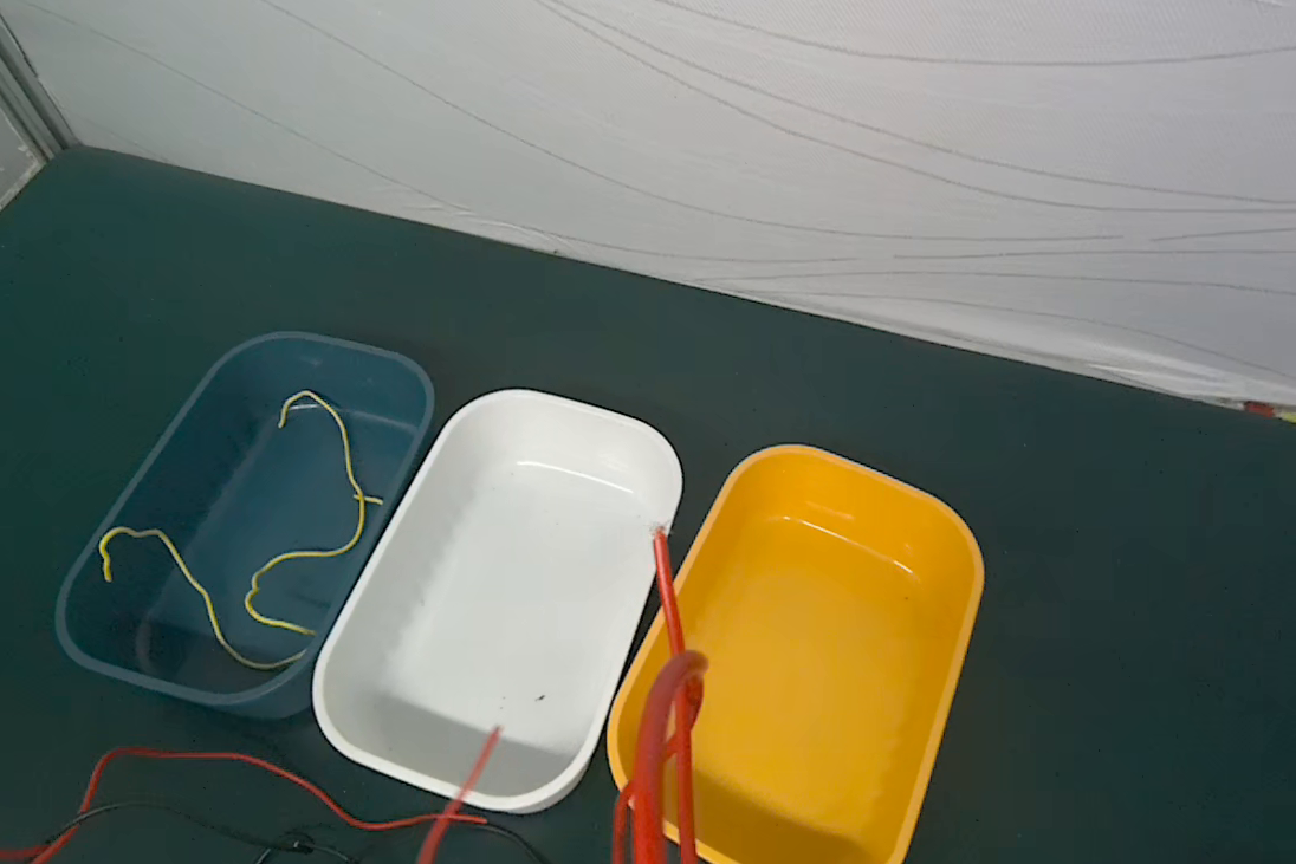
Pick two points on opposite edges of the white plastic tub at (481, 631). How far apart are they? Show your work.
Actual size ≈ 24.5 cm
Edge pixels: (428, 788), (562, 398)
Size in pixels = √((562 - 428)² + (788 - 398)²) = 412 px
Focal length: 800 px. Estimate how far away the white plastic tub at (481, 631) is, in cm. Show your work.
Depth = focal length · actual size / size in pixels = 800 · 24.5 / 412 = 47.6 cm
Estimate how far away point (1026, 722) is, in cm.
49.2
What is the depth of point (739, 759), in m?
0.478
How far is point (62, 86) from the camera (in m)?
0.750
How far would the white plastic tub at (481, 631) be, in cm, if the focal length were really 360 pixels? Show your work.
Depth = focal length · actual size / size in pixels = 360 · 24.5 / 412 = 21.4 cm
